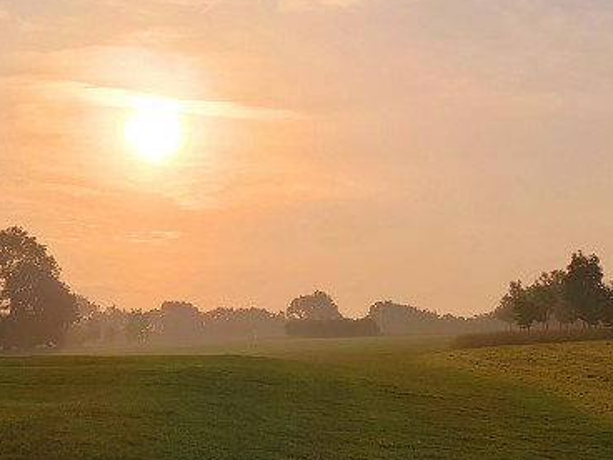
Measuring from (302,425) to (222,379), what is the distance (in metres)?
16.2

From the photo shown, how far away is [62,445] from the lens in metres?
30.6

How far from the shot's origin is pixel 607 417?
2047 inches

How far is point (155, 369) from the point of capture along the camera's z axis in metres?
62.2

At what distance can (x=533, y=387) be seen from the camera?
66417 millimetres

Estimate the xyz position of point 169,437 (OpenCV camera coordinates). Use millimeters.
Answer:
(-4734, 7248, 34586)

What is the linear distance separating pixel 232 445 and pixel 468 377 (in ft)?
132

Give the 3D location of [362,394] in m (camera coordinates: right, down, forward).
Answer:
(3.31, 9.56, 56.43)

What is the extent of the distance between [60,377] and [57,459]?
2774 centimetres

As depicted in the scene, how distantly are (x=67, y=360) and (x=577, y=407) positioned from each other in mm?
35236

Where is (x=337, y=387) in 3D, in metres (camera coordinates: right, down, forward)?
(1.94, 9.57, 59.03)

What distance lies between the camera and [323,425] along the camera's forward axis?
140ft

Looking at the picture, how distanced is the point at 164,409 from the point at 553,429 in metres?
19.5

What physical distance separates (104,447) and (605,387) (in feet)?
139

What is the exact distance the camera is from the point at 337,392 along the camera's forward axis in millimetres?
56241

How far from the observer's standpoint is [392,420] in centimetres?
4645

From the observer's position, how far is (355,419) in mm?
45754

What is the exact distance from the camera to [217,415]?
42056 mm
